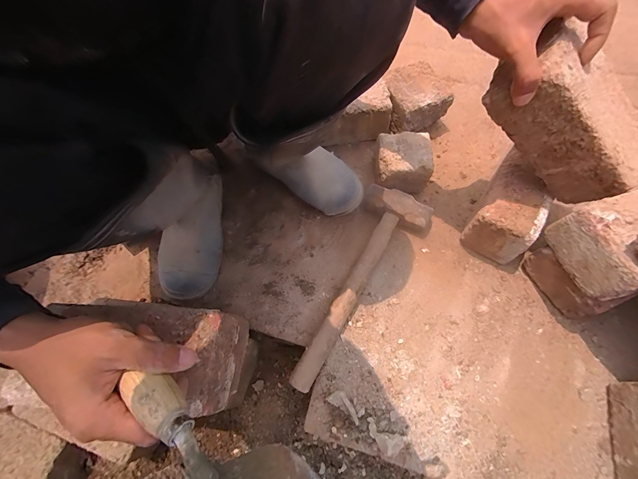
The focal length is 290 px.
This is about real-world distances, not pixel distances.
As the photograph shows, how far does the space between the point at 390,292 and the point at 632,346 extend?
34.9cm

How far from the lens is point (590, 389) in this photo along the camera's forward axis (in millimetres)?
396

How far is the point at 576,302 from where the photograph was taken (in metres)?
0.399

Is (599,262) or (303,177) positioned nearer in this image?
(599,262)

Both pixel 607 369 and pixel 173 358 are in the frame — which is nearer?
pixel 173 358

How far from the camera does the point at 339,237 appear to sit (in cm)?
51.4

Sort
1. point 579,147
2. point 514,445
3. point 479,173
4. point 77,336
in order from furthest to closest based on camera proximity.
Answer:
point 479,173
point 514,445
point 579,147
point 77,336

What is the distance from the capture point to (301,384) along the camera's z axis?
0.397 m

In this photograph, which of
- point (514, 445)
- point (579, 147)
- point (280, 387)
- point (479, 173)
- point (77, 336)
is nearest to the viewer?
point (77, 336)

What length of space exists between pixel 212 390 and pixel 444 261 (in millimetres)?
394

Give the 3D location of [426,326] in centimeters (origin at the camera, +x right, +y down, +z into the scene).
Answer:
(16.6, 13.4, 44.6)

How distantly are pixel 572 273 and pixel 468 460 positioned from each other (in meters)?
0.276

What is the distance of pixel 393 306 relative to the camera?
0.461 m

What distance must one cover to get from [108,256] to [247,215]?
0.261 metres

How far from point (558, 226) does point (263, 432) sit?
526 millimetres

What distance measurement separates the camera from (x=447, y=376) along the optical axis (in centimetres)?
41.5

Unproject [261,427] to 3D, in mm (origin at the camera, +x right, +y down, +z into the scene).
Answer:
(-93, 304, 467)

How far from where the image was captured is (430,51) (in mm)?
707

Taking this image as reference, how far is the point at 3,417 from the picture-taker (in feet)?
1.397

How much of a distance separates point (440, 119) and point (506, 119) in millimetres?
313

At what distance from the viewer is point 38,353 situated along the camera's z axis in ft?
0.673

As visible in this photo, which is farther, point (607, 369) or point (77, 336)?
point (607, 369)

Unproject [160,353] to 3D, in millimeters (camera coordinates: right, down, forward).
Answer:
(-121, 87, 220)
